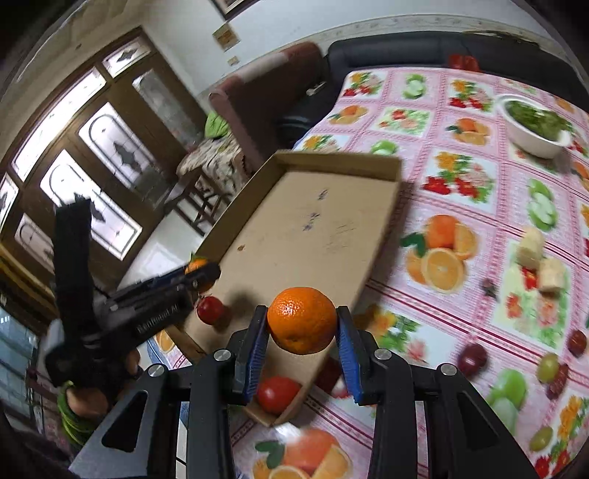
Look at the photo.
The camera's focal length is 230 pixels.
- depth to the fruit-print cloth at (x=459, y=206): 20.6 cm
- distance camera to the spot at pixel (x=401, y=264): 20.4 cm
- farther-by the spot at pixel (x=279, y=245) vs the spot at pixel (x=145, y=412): 22.8 cm
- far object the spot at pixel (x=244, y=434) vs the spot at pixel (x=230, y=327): The spot at pixel (x=230, y=327)
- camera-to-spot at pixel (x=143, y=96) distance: 182.9 cm
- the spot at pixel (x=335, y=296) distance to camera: 21.1 cm
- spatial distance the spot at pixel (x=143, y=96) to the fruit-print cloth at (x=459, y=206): 333.8 cm
